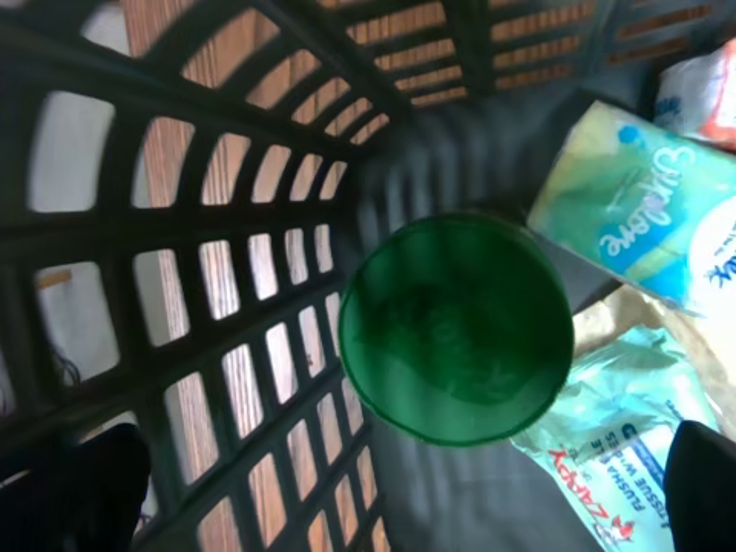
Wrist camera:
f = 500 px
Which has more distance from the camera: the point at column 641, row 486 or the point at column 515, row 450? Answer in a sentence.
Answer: The point at column 515, row 450 is the more distant one.
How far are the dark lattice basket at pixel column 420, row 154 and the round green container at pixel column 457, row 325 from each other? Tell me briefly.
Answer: 9.9 centimetres or so.
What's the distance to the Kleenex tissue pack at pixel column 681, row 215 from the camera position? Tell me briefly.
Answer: Somewhere near 15.9 centimetres.
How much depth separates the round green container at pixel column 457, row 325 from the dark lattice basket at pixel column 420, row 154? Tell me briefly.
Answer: Around 7.4 centimetres deeper.
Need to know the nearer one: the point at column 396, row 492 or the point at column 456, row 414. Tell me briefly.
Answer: Should be the point at column 456, row 414.
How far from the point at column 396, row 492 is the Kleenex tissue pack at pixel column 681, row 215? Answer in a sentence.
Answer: I'd say 17.1 centimetres.
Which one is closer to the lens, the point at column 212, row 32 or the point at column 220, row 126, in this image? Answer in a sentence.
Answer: The point at column 212, row 32 is the nearer one.
